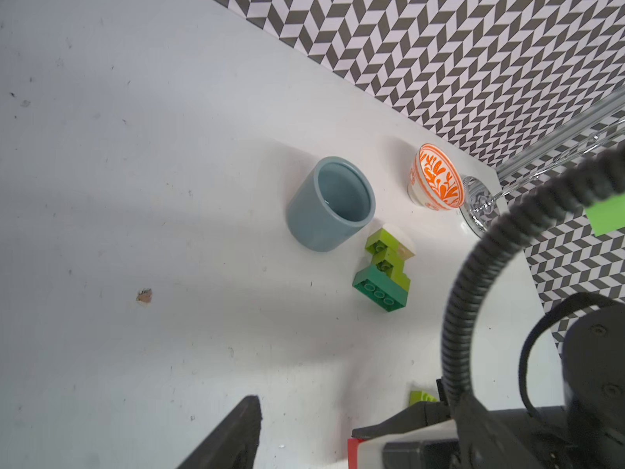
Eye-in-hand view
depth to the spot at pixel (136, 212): 24.6 cm.
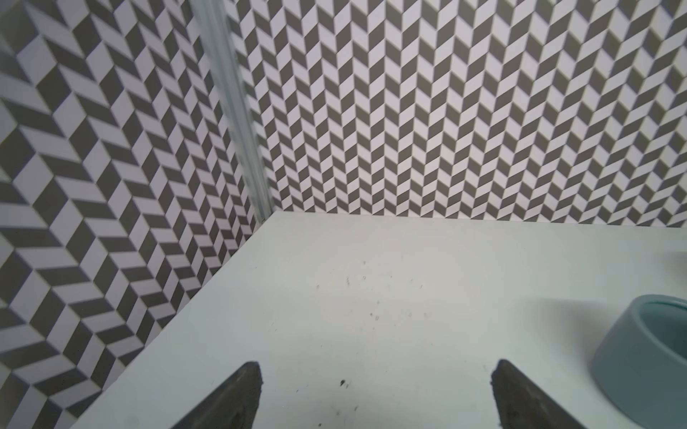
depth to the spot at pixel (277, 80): 41.0 cm.
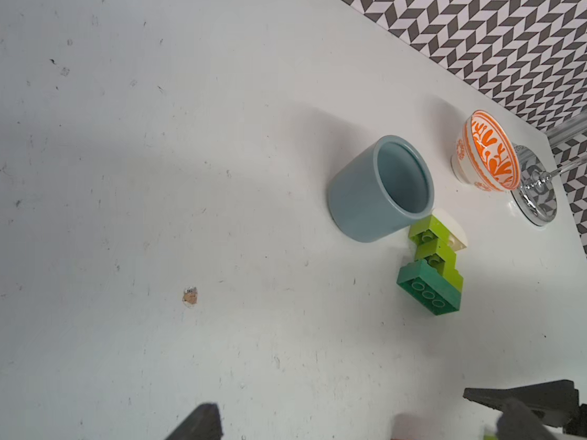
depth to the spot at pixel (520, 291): 48.1 cm.
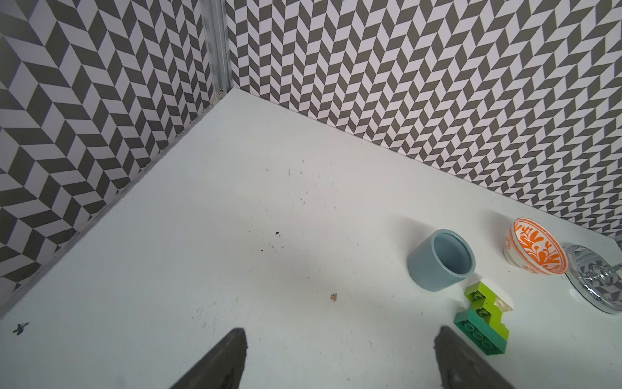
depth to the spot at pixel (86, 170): 29.9 cm.
